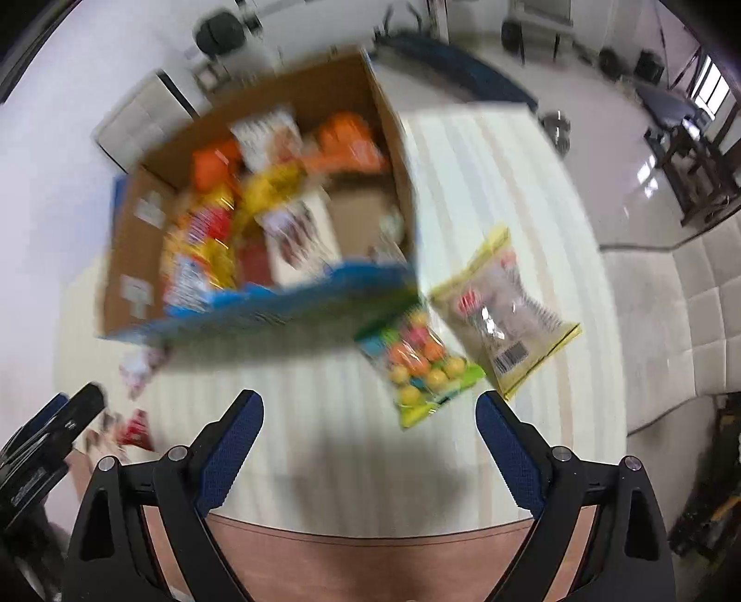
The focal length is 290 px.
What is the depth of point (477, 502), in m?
0.209
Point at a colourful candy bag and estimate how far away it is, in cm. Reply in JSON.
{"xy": [425, 375], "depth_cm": 22.1}
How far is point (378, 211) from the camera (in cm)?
26.8
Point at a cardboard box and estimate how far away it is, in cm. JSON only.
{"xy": [320, 90], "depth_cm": 24.2}
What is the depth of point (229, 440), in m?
0.077
